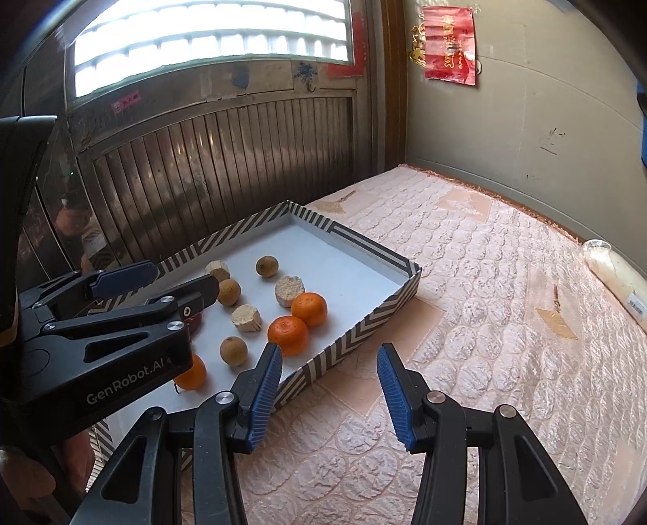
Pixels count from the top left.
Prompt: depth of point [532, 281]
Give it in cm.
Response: Approx. 25.4 cm

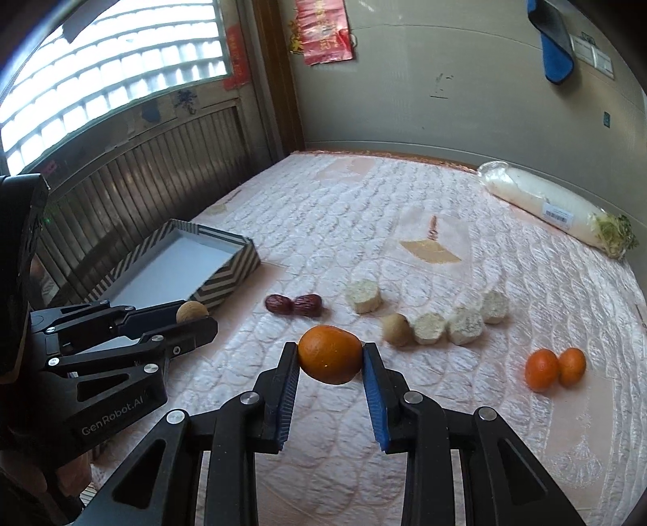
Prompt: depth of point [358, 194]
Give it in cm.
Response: Approx. 39.3 cm

